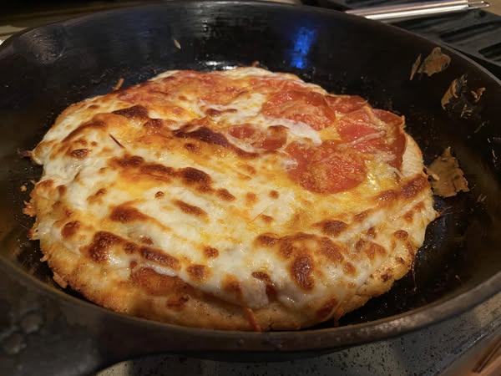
The camera is separated from the pepperoni slice at x=326, y=167 by 37.4 cm.
The range offset of the surface at x=4, y=50 beyond the surface at x=169, y=300 is 8.3 cm.
Taking depth into account, the pepperoni slice at x=326, y=167 and the pizza at x=229, y=200 are 6.3 cm apart.
The distance from the surface at x=290, y=204 to the surface at x=152, y=213 is 7.3 cm.
The estimated depth of the pizza at x=229, y=200 from the camera is 34.9 cm.
In camera coordinates, the surface at x=152, y=213 has a depth of 33.7 cm.
Going straight from the surface at x=169, y=300 to the surface at x=4, y=50 covers 19.4 cm.
